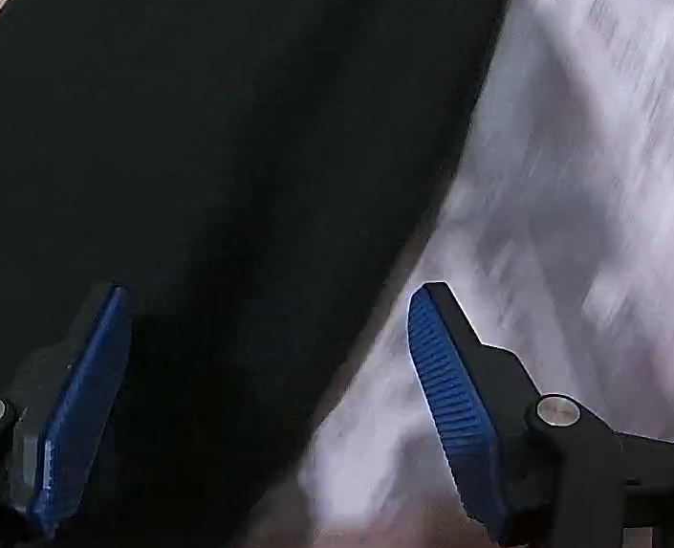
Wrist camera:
Which is farther from the spot the photo was taken from, the spot at pixel 99,262 or the spot at pixel 372,529? -> the spot at pixel 99,262
In the actual world, the spot at pixel 212,381 is how far from the spot at pixel 391,317, in centimetres? -> about 5.5cm
Tell me how far into the scene the spot at pixel 290,65 sits, measured from the camera. Report lengths in centimetres. -> about 18.2cm
